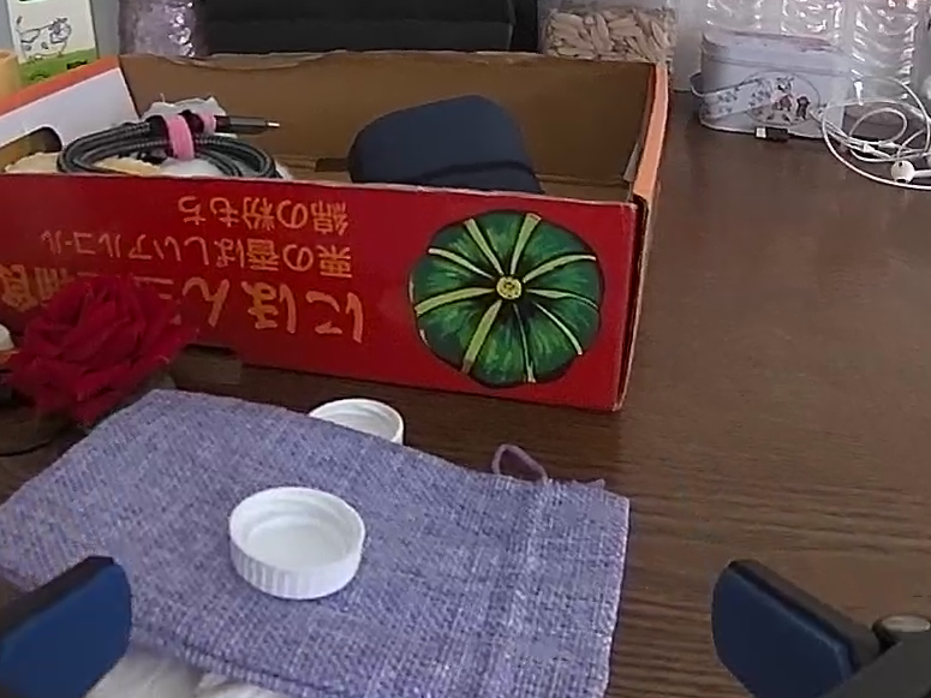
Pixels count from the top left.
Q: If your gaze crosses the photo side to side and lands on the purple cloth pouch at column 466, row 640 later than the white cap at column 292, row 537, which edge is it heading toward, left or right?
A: right
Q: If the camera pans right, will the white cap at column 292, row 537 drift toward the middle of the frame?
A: no
